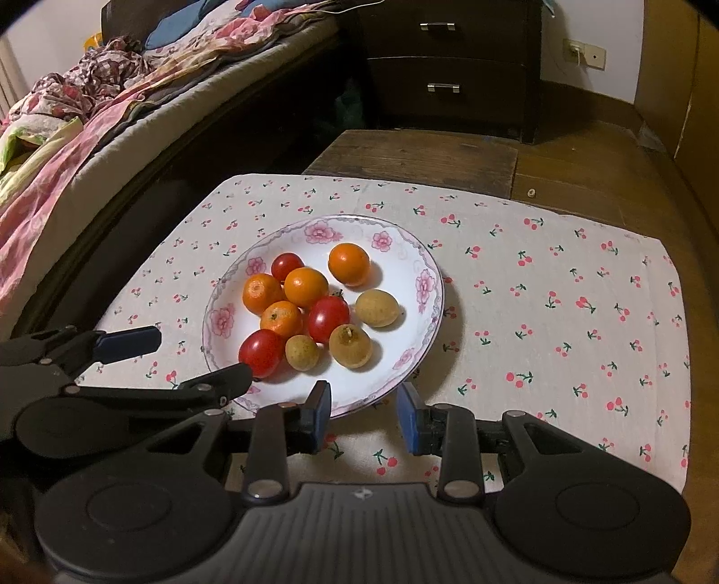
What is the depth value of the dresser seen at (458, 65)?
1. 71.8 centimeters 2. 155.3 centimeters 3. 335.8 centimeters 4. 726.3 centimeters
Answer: 1
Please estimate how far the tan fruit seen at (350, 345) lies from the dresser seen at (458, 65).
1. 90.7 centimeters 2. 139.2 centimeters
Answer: 1
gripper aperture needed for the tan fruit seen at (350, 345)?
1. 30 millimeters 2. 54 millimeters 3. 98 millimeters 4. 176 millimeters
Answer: 1
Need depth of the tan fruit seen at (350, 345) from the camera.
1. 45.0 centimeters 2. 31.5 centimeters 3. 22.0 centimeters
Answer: 3
